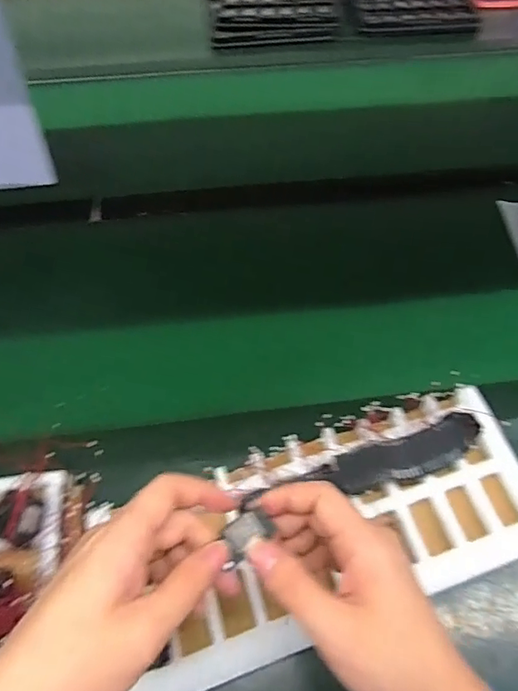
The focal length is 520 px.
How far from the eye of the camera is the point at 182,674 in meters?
0.390

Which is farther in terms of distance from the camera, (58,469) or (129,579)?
(58,469)

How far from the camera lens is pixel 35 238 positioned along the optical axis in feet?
2.181

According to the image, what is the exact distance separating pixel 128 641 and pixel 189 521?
68 millimetres

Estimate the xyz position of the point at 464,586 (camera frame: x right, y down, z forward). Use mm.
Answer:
(169, 197, 427)

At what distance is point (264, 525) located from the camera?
30.3 centimetres

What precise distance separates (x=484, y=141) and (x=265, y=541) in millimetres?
652

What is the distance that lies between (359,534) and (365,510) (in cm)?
17.4

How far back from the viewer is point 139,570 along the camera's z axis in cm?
26.5

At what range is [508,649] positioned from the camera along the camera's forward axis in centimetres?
41.8

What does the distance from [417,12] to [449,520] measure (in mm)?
921

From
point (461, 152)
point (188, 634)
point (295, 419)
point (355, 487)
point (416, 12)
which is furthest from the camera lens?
point (416, 12)

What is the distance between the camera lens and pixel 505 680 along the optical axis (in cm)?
41.0

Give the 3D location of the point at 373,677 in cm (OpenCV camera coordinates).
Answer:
(5.6, 16.1, 25.7)

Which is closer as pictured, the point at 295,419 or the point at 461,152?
the point at 295,419

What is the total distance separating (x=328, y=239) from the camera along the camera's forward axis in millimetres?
780

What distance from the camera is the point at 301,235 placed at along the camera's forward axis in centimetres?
78.0

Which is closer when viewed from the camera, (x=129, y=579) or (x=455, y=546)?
(x=129, y=579)

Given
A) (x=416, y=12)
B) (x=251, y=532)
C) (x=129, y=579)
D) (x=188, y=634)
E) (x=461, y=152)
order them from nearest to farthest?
(x=129, y=579)
(x=251, y=532)
(x=188, y=634)
(x=461, y=152)
(x=416, y=12)

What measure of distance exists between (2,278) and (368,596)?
57.6cm

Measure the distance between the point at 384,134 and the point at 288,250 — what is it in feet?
0.716

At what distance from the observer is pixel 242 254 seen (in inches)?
30.68

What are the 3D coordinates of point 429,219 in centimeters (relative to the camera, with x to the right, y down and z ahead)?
(25.5, -18.8, 75.5)
